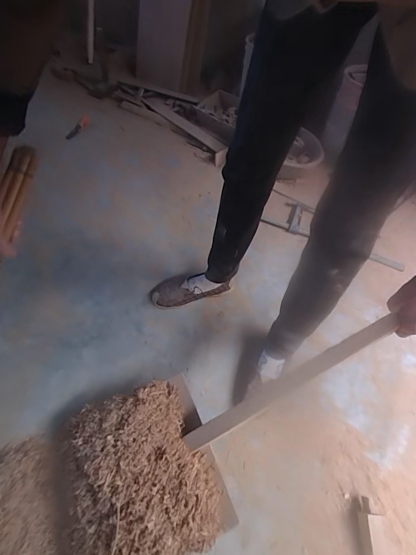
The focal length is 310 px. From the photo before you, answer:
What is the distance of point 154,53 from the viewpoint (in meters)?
1.731

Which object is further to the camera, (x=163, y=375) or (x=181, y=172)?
(x=181, y=172)

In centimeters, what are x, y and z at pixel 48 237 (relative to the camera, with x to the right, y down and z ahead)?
(-52.3, -13.2, 103.4)

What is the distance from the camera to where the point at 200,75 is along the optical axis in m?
1.693

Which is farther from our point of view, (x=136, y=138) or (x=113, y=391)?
(x=136, y=138)

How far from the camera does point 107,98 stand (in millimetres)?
1658

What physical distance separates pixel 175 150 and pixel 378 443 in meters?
1.345

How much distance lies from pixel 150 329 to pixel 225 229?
34.6 cm

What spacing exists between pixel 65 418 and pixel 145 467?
10.43 inches

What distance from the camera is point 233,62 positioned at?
1672mm

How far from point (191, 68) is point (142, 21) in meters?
0.413

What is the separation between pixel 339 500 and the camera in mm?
670

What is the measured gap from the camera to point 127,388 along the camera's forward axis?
0.791m

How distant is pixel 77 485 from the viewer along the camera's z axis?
1.842 feet

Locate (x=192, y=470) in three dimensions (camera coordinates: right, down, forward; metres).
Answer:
(-0.027, 0.349, 0.569)

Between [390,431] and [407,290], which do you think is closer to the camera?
[407,290]

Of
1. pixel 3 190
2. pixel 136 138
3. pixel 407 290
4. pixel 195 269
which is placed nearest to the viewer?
pixel 3 190

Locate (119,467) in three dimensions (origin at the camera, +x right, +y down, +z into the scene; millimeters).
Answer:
(-157, 337, 556)

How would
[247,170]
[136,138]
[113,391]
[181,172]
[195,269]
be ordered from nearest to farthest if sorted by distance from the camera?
[247,170], [113,391], [195,269], [181,172], [136,138]

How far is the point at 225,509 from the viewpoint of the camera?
55.5 cm

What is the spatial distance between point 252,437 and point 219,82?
173.3 centimetres

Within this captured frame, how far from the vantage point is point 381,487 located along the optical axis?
0.697 m

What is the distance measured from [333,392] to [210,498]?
0.405 meters
